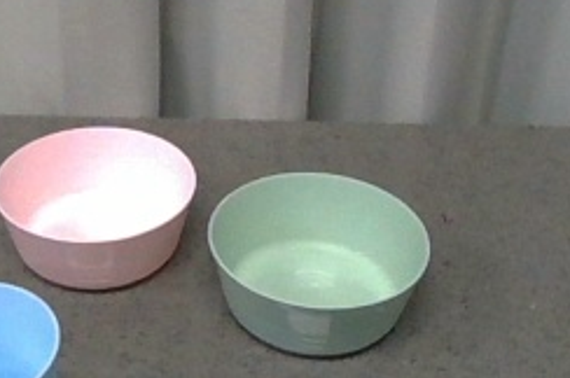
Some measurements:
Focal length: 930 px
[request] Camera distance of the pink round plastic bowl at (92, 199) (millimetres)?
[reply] The camera sees the pink round plastic bowl at (92, 199) at a depth of 603 mm.
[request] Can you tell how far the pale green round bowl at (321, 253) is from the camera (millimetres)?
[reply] Looking through the camera, the pale green round bowl at (321, 253) is about 554 mm away.
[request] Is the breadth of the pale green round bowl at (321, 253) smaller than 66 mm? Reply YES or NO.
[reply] NO
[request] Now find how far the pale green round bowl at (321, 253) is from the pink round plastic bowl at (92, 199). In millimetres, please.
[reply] The pale green round bowl at (321, 253) lies at a distance from the pink round plastic bowl at (92, 199) of about 151 mm.
